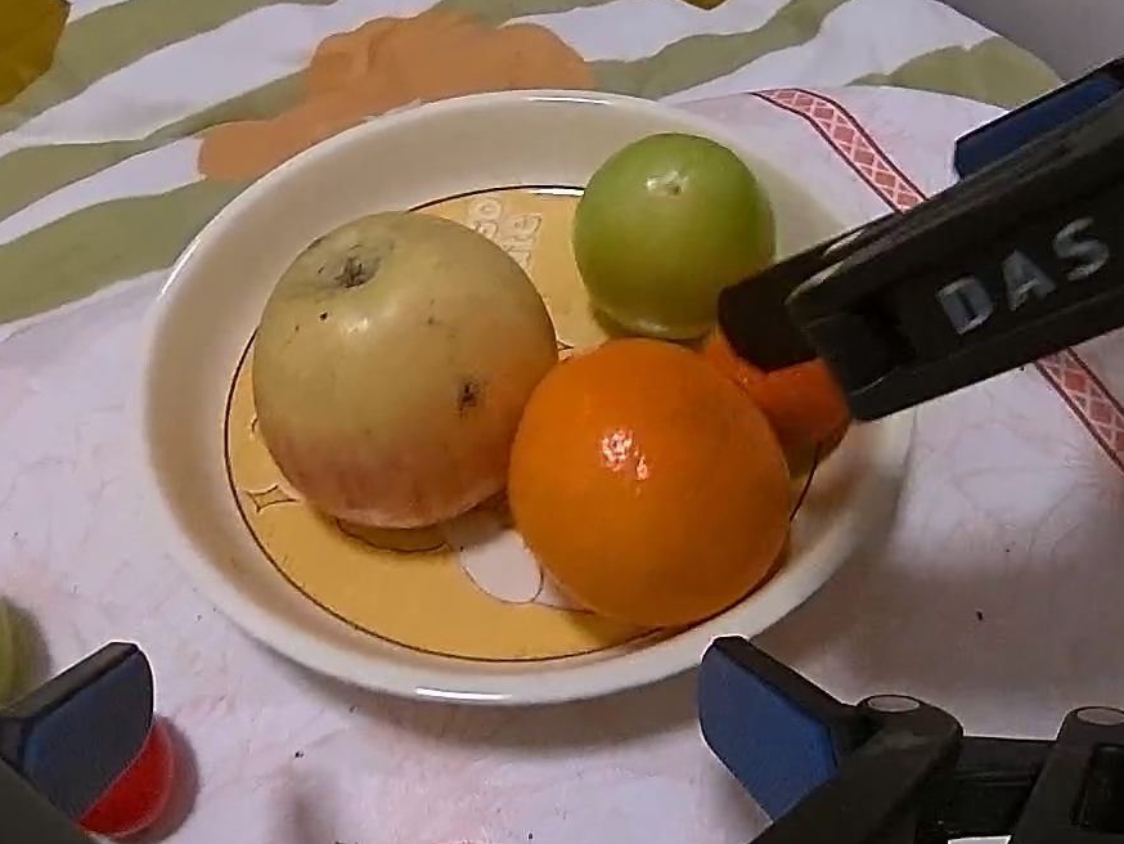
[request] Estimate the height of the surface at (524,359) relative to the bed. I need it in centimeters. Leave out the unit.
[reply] 5.0
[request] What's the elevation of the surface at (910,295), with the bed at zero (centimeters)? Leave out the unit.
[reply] 11.6
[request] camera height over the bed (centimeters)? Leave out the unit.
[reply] 20.8
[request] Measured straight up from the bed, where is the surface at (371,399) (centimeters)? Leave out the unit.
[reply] 5.6
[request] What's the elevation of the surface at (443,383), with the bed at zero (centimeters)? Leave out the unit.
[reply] 5.6
